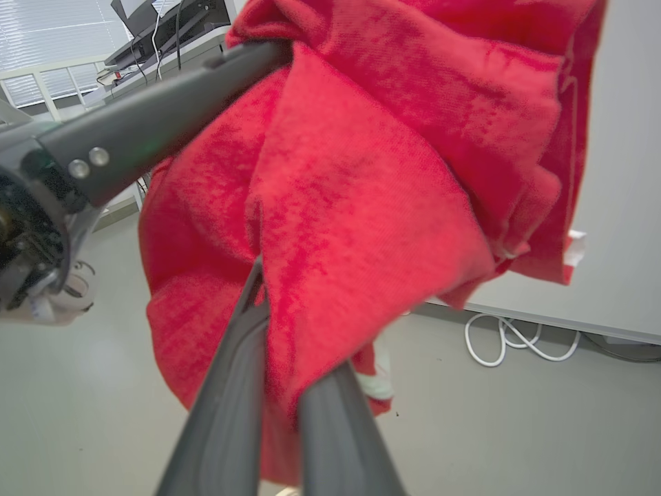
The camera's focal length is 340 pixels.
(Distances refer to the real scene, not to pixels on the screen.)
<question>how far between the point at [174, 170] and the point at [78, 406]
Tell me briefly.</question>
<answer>Best guess: 108.5 cm.</answer>
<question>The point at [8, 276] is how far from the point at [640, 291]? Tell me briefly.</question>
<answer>Just about 76.9 cm.</answer>
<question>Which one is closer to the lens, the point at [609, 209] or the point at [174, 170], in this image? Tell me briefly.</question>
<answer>Should be the point at [174, 170].</answer>
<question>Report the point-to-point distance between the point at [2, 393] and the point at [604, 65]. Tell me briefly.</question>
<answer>162.4 cm</answer>
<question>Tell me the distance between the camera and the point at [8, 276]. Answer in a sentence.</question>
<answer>It's about 6.2 cm away.</answer>
